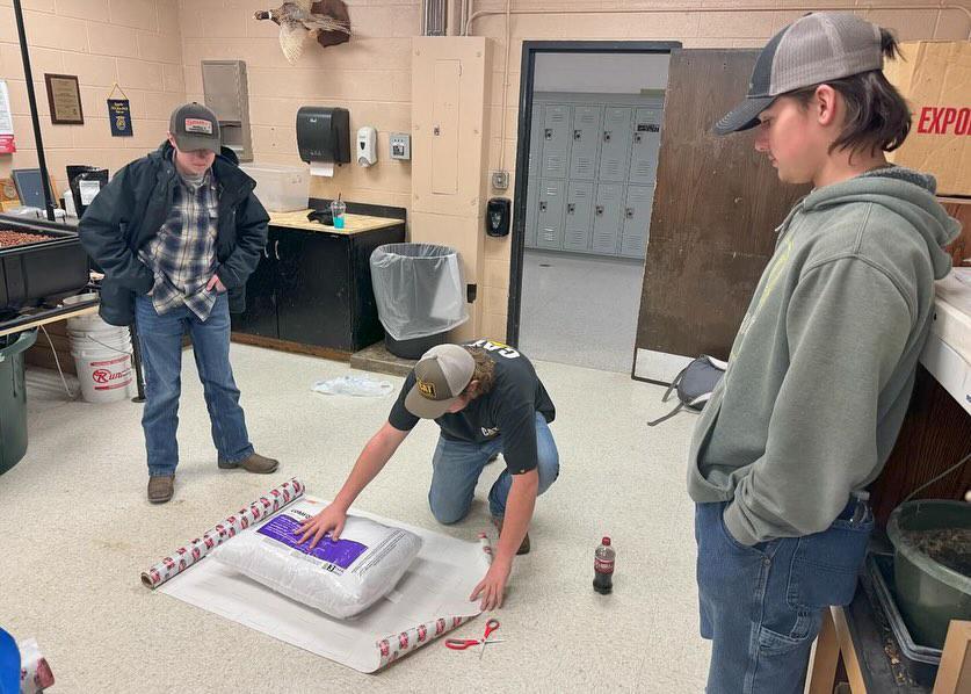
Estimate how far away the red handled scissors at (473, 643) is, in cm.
194.9
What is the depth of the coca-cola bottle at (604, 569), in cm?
215.8
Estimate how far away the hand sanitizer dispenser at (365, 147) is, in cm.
444.1
